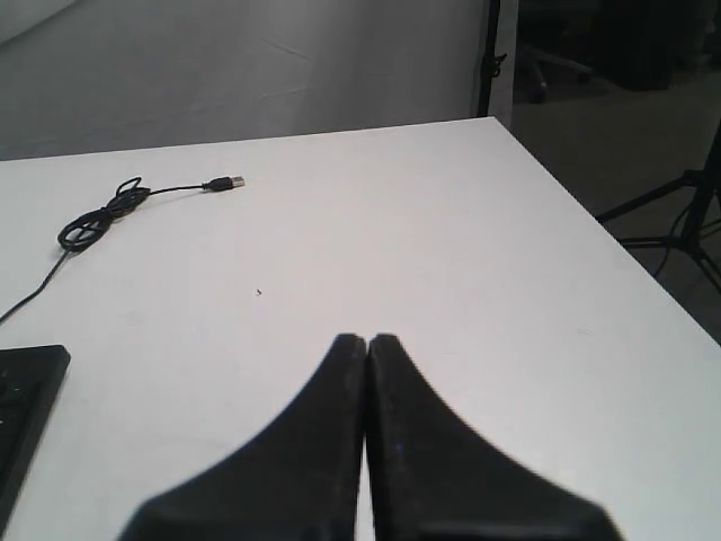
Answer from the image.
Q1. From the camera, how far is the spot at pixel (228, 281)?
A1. 42.6 centimeters

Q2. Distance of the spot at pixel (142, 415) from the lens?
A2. 32.4 centimeters

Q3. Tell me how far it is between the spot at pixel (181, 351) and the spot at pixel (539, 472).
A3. 22.8 centimeters

